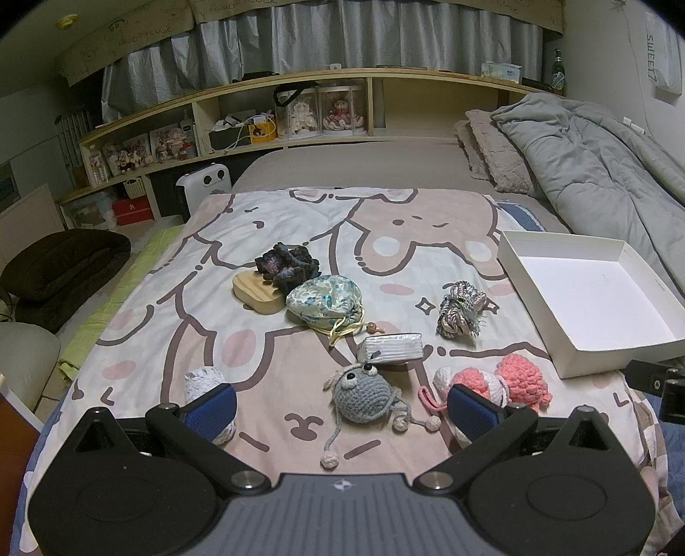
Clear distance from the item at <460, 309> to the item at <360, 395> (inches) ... 4.5
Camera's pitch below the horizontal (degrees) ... 35
